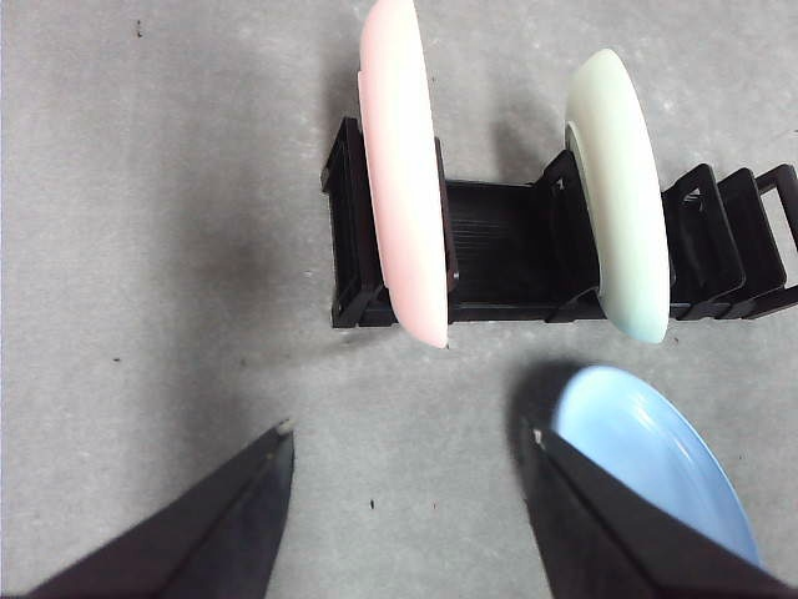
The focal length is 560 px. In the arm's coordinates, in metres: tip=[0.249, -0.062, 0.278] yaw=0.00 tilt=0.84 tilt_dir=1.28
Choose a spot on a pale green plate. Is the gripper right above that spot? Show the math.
Pale green plate: at (616, 187)
Spot straight below the gripper: (283, 521)
Gap right in the picture ≈ 0.149 m
Gap up in the picture ≈ 0.161 m
Picture right, in the arm's axes = (cos(yaw), sin(yaw)) = (cos(0.00), sin(0.00)) = (1.000, 0.000)
Picture up, in the arm's axes = (-sin(yaw), cos(yaw)) = (0.000, 1.000)
Move = gap right * picture right + gap up * picture up = 0.149 * (1.000, 0.000) + 0.161 * (0.000, 1.000) = (0.149, 0.161) m
Target = tip + move = (0.249, -0.062) + (0.149, 0.161) = (0.398, 0.099) m
Length of the move = sqrt(0.149^2 + 0.161^2) = 0.219 m
Lined up (within 0.02 m)? 0.219 >= 0.02, so no
